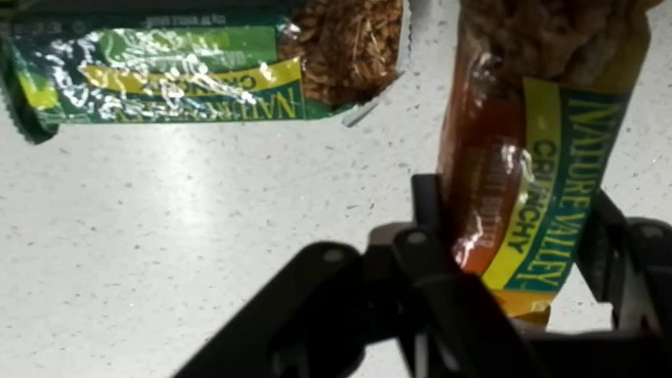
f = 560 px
Q: What's the distance to point 292,346 from the camera position?
A: Seen from the camera, point 292,346 lies at a depth of 10.2cm.
Q: Point 120,51 is how far from the camera?
A: Point 120,51 appears at a camera distance of 17.7cm.
Q: I'm trying to figure out if point 22,317 or point 646,249 is closer to the camera. Which?
A: From the camera's viewpoint, the closer of point 22,317 and point 646,249 is point 646,249.
Q: Estimate the camera's range to point 437,289.
A: The z-distance from the camera to point 437,289 is 10.0cm.
Q: What distance separates point 60,275 from the camera?
A: From the viewpoint of this photo, point 60,275 is 28.7cm away.
Q: Please compute the straight-line distance between point 646,249 and point 120,51.
A: The direct distance between point 646,249 and point 120,51 works out to 15.5cm.
Q: Measure point 437,289 to point 292,346, straight line.
A: The distance from point 437,289 to point 292,346 is 2.7cm.
Q: How distant is point 236,55 from point 60,275?
A: A straight line from point 60,275 to point 236,55 would be 16.9cm long.
